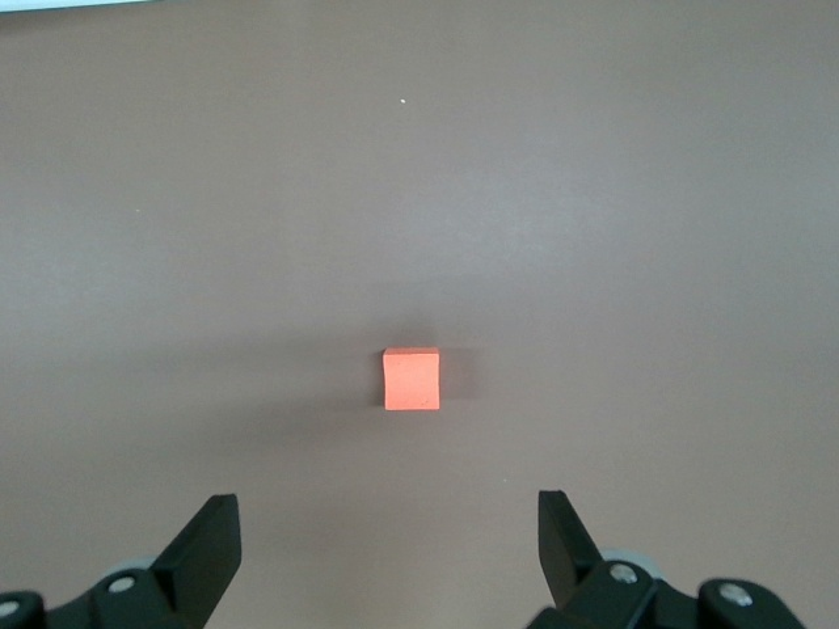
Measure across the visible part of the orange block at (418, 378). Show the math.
True span: about 5.9 cm
Endpoints: (384, 378), (438, 378)
Span in pixels = 438 - 384 = 54 px
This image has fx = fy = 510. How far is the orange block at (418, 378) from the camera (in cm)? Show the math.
Depth = focal length * true span / span in pixels = 510 * 5.9 / 54 = 55.7 cm
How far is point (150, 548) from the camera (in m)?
0.64
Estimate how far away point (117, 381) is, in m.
0.62
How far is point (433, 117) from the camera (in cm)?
59.0
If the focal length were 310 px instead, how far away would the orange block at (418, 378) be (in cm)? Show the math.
Depth = focal length * true span / span in pixels = 310 * 5.9 / 54 = 33.9 cm
